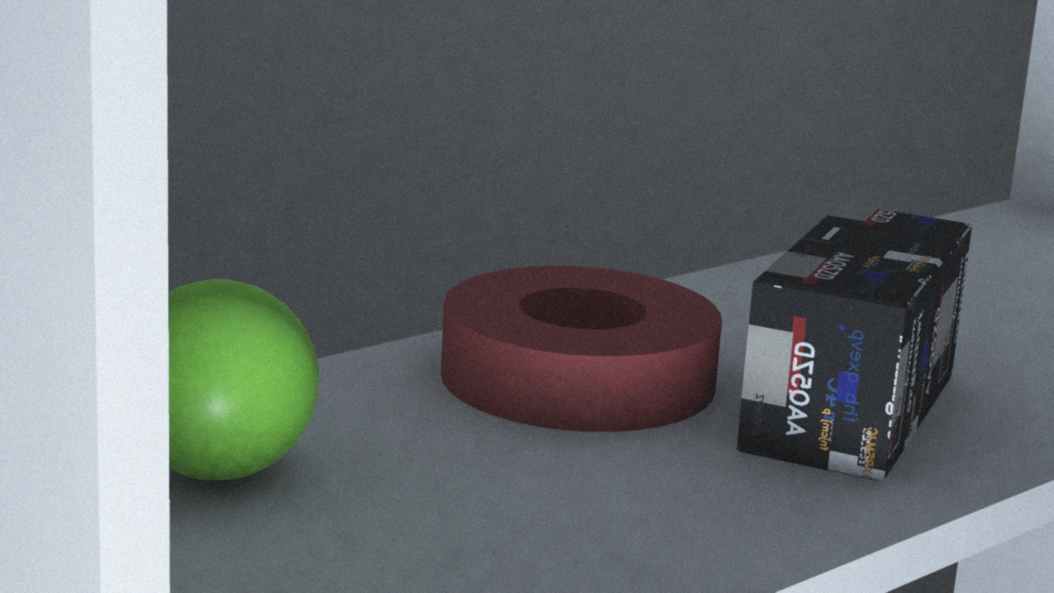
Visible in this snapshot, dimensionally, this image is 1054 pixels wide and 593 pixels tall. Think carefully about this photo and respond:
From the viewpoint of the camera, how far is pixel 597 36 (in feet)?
10.089

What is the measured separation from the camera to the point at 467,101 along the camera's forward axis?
322.7cm

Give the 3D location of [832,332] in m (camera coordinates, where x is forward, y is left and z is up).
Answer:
(0.415, -0.068, -0.008)

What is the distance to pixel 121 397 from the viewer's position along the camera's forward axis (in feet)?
0.826

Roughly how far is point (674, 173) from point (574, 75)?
23.8cm

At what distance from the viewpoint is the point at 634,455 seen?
1.404ft

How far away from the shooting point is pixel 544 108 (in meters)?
3.157

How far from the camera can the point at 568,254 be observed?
3206mm

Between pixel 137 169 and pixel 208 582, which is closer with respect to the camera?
pixel 137 169

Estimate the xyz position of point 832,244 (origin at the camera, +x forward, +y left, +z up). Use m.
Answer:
(0.449, -0.073, 0.013)

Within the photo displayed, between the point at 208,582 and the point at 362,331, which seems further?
the point at 362,331

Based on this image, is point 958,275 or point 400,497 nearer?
point 400,497

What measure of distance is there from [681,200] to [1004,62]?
581mm

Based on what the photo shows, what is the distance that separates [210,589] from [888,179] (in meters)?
2.624

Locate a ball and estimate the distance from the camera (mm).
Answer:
(235, 380), 379 mm

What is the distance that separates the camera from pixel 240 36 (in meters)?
3.428

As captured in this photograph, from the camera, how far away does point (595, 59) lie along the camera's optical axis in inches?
121.54

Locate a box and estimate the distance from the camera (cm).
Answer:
(852, 339), 41.4 cm
